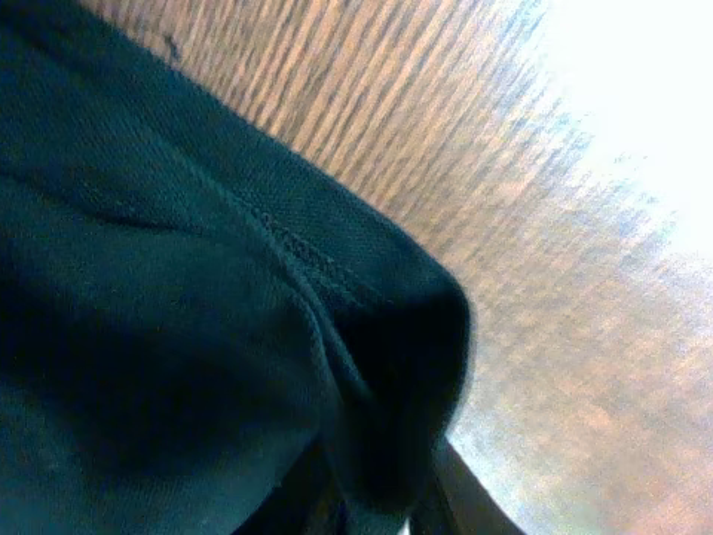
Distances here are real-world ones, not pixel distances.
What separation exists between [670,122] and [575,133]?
18 mm

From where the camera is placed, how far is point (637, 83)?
0.269 ft

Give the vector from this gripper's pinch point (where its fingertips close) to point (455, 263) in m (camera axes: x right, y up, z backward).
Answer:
(0.017, 0.035, -0.006)

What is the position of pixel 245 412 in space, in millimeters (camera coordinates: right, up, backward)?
(-27, -35, -119)

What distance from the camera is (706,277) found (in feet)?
0.336

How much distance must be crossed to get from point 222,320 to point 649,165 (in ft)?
0.303

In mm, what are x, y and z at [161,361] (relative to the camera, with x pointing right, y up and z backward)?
(-45, -22, -113)

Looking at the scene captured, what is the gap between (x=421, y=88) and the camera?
8.3cm

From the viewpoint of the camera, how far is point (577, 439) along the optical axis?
0.423 ft

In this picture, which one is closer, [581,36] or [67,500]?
[581,36]

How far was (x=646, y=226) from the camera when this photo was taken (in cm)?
9.6

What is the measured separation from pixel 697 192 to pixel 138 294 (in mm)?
116

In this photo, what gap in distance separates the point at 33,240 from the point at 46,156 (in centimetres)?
1.9

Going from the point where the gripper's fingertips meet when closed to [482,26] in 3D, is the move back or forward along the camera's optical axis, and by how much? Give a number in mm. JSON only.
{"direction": "back", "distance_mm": 17}

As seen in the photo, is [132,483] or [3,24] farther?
[132,483]

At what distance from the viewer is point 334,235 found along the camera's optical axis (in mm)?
97

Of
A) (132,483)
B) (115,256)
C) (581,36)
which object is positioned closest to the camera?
(581,36)

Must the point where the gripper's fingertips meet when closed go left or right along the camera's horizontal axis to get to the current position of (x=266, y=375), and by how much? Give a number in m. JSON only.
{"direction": "left", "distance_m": 0.025}

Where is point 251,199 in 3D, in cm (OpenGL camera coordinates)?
(-2.0, 1.3, -9.4)

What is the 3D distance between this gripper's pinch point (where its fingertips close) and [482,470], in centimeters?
5.7

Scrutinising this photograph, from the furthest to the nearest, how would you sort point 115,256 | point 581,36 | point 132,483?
point 132,483 > point 115,256 > point 581,36

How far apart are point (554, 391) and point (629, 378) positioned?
0.019m

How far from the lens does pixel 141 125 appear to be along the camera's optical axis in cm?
8.6

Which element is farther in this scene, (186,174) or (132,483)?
(132,483)

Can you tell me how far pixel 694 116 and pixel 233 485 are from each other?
0.136m

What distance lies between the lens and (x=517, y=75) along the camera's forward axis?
8.2 centimetres

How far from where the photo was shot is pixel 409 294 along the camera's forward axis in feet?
0.339
